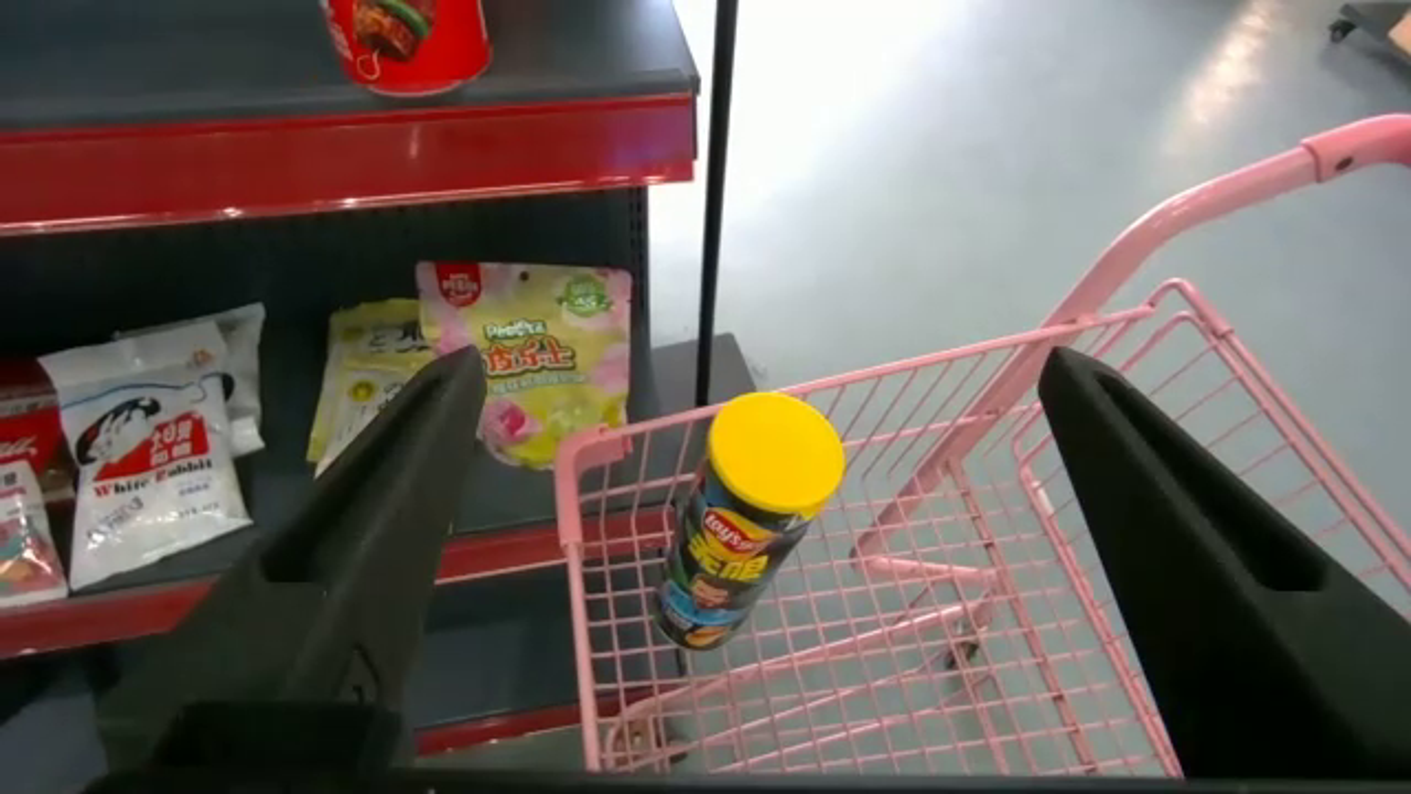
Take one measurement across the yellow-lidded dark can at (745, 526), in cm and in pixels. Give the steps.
Actual size ≈ 6.1 cm
Opposite edges: (692, 489), (785, 553)
Size in pixels = √((785 - 692)² + (553 - 489)²) = 113 px
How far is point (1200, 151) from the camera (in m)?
1.893
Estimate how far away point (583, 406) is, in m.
0.633
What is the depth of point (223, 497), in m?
0.627
